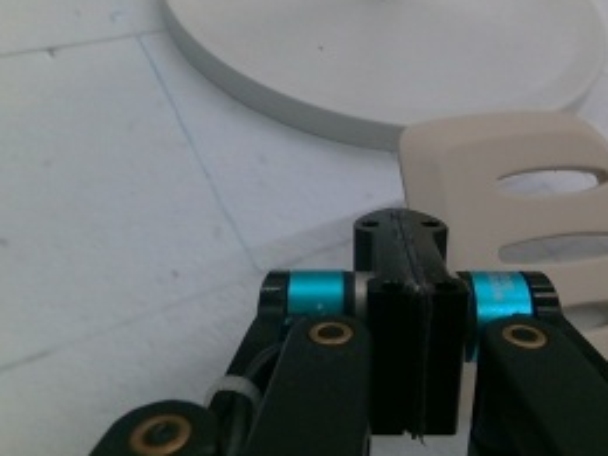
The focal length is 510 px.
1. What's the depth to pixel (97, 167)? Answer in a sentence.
Its depth is about 0.172 m.
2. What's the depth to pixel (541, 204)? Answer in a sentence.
Its depth is about 0.152 m.
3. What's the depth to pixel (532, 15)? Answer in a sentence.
Its depth is about 0.236 m.
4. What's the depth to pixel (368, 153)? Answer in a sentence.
Its depth is about 0.185 m.
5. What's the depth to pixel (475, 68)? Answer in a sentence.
Its depth is about 0.205 m.
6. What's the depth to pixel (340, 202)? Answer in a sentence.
Its depth is about 0.170 m.
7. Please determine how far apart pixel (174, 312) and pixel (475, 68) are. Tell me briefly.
Close to 0.153 m.
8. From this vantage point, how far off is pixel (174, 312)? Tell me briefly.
About 0.142 m.
